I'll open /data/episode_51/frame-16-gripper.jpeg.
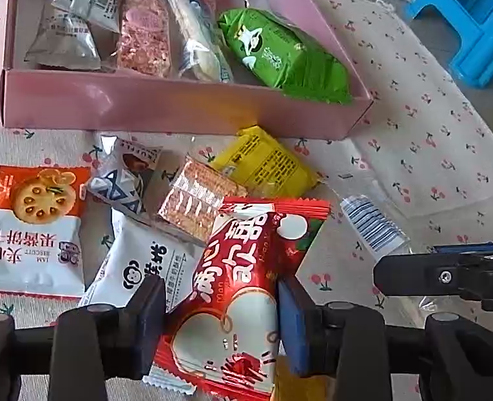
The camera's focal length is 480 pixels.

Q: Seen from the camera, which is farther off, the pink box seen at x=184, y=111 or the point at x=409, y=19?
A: the point at x=409, y=19
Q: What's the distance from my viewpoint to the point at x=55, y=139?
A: 25.6 centimetres
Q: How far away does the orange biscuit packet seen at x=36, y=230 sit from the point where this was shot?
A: 21.2 centimetres
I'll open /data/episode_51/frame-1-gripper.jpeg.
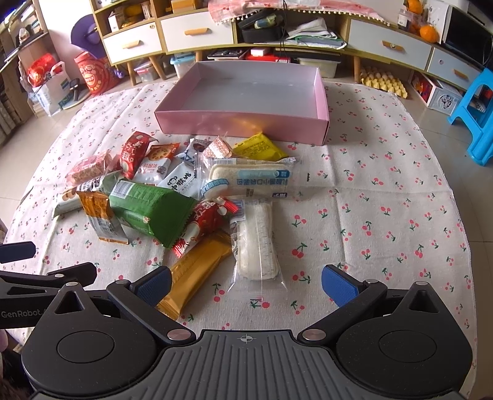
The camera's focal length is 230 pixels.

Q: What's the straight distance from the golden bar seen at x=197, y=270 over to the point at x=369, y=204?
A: 20.9 centimetres
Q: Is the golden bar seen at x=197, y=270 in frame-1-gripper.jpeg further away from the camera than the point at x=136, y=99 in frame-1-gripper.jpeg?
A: no
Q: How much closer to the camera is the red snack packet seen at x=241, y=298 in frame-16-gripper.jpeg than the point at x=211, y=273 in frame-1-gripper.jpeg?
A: 7.4 centimetres
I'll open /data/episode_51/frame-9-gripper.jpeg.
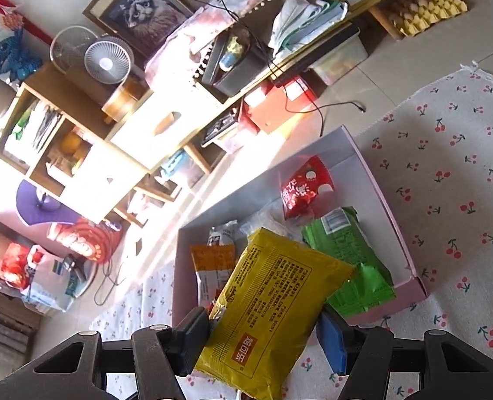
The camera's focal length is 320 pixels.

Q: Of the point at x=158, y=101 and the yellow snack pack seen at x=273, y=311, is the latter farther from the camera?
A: no
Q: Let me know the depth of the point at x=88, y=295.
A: 154.9 centimetres
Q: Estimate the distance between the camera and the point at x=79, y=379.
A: 5.8 centimetres
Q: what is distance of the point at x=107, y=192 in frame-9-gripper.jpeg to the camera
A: 123.9 centimetres
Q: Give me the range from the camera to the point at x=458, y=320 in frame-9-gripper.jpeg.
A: 18.8 centimetres
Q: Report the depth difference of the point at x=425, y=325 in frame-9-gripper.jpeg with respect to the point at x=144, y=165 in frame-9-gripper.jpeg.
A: -97.6 centimetres
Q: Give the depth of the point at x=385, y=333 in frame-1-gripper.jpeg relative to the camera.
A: 5.0 centimetres
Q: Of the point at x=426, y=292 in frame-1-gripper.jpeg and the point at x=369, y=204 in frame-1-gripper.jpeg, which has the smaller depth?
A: the point at x=426, y=292 in frame-1-gripper.jpeg
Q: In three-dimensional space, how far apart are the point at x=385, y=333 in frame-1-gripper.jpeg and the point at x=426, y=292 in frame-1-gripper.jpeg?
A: 3.5 centimetres
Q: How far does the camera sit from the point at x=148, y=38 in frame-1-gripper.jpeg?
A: 86.5 centimetres
